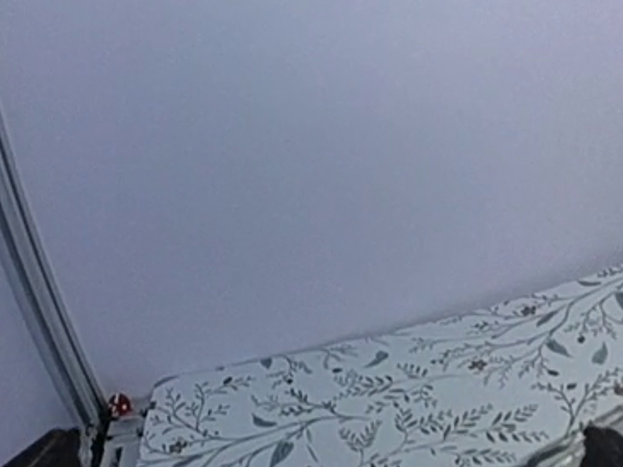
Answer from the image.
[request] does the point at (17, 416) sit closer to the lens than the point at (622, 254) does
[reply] yep
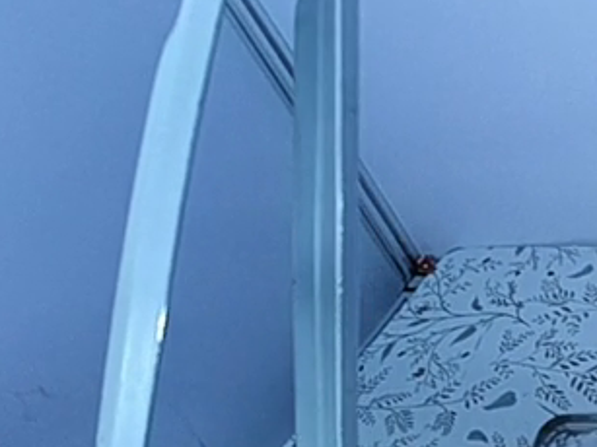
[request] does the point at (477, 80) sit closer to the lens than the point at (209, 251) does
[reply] yep
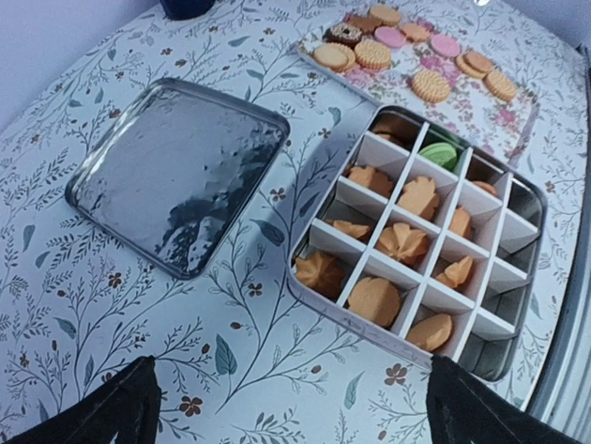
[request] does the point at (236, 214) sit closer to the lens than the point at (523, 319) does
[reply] nope
